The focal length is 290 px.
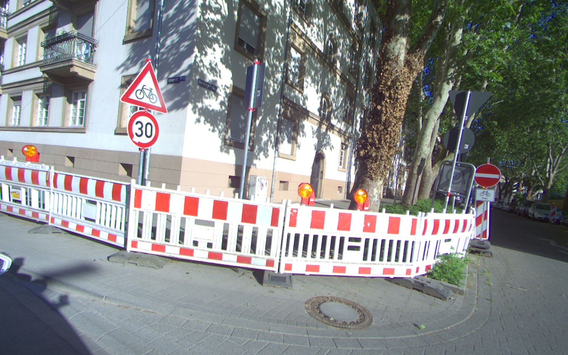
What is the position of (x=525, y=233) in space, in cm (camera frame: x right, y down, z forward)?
(1151, 221, 1397)

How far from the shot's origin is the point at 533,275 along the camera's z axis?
6.09m

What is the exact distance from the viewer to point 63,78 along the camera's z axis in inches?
506

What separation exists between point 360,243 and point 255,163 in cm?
711

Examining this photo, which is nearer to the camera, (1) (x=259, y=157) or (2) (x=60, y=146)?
(1) (x=259, y=157)

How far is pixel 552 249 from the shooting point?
33.2 feet

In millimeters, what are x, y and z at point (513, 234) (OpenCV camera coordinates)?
(10083, 2088, 12888)

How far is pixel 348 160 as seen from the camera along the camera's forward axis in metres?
20.7

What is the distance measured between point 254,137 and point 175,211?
7.65 meters

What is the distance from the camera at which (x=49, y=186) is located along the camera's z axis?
5084 millimetres

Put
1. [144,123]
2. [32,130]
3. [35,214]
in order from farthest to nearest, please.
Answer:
[32,130] > [35,214] > [144,123]

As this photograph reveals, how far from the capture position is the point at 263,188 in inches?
459

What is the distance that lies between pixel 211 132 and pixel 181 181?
1.89 meters

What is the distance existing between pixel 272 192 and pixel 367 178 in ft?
22.0

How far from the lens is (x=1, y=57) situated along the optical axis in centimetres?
1828

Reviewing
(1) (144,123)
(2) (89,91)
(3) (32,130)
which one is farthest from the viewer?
(3) (32,130)

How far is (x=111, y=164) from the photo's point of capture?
10.7 metres

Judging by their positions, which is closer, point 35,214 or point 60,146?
point 35,214

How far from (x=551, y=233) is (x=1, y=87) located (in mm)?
31834

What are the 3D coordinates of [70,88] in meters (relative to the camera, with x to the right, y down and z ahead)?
(-9.37, -4.07, 12.73)

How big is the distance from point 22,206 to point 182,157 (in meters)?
3.77

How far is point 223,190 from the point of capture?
1026 cm

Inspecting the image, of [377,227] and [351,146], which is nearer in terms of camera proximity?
[377,227]
